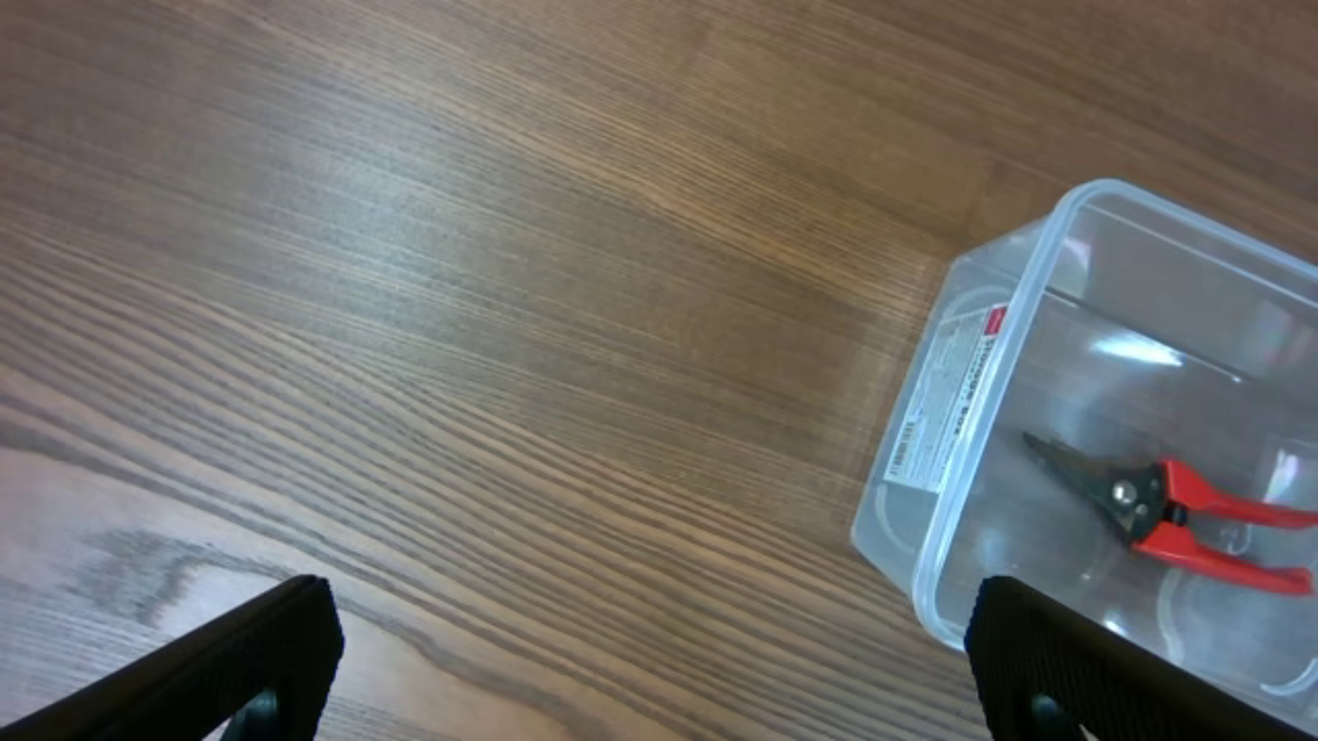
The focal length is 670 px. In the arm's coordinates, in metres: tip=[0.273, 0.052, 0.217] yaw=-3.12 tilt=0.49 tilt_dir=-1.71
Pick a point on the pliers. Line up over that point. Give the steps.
Pliers: pixel (1150, 495)
Where the gripper would land: (616, 453)
Offset right in the picture: about 0.267 m
Offset up in the picture: about -0.021 m
Picture right, in the arm's axes = (cos(yaw), sin(yaw)) = (cos(-3.12), sin(-3.12)) = (-1.000, -0.022)
Picture up, in the arm's axes = (-sin(yaw), cos(yaw)) = (0.022, -1.000)
Move = offset right * picture right + offset up * picture up = 0.267 * (-1.000, -0.022) + (-0.021) * (0.022, -1.000) = (-0.267, 0.015) m
Goal = tip + move = (0.273, 0.052) + (-0.267, 0.015) = (0.006, 0.067) m
Length of the move = sqrt((-0.267)^2 + 0.015^2) = 0.267 m
Already lined up (within 0.02 m)? 0.267 >= 0.02, so no
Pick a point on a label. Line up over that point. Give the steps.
Label: pixel (962, 342)
Where the gripper would land: (616, 453)
Offset right in the picture: about 0.138 m
Offset up in the picture: about 0.051 m
Picture right, in the arm's axes = (cos(yaw), sin(yaw)) = (cos(-3.12), sin(-3.12)) = (-1.000, -0.022)
Picture up, in the arm's axes = (-sin(yaw), cos(yaw)) = (0.022, -1.000)
Move = offset right * picture right + offset up * picture up = 0.138 * (-1.000, -0.022) + 0.051 * (0.022, -1.000) = (-0.137, -0.054) m
Goal = tip + move = (0.273, 0.052) + (-0.137, -0.054) = (0.136, -0.002) m
Length of the move = sqrt((-0.137)^2 + (-0.054)^2) = 0.147 m
Already lined up (within 0.02 m)? 0.147 >= 0.02, so no
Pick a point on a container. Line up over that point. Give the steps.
Container: pixel (1119, 340)
Where the gripper would land: (616, 453)
Offset right in the picture: about 0.264 m
Offset up in the picture: about 0.058 m
Picture right, in the arm's axes = (cos(yaw), sin(yaw)) = (cos(-3.12), sin(-3.12)) = (-1.000, -0.022)
Picture up, in the arm's axes = (-sin(yaw), cos(yaw)) = (0.022, -1.000)
Move = offset right * picture right + offset up * picture up = 0.264 * (-1.000, -0.022) + 0.058 * (0.022, -1.000) = (-0.263, -0.064) m
Goal = tip + move = (0.273, 0.052) + (-0.263, -0.064) = (0.010, -0.012) m
Length of the move = sqrt((-0.263)^2 + (-0.064)^2) = 0.271 m
Already lined up (within 0.02 m)? 0.271 >= 0.02, so no
